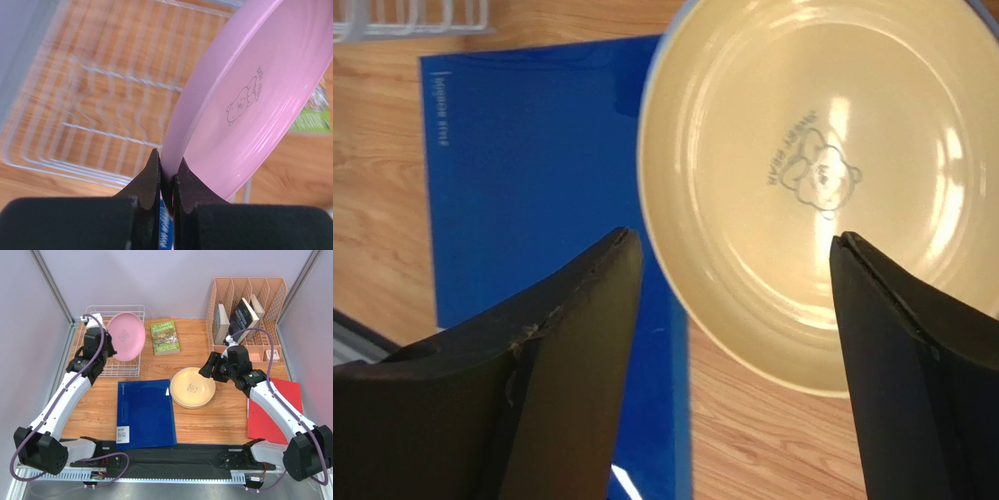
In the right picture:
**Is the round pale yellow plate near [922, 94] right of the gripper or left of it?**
Right.

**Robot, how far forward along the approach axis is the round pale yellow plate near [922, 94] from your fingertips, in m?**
0.112 m.

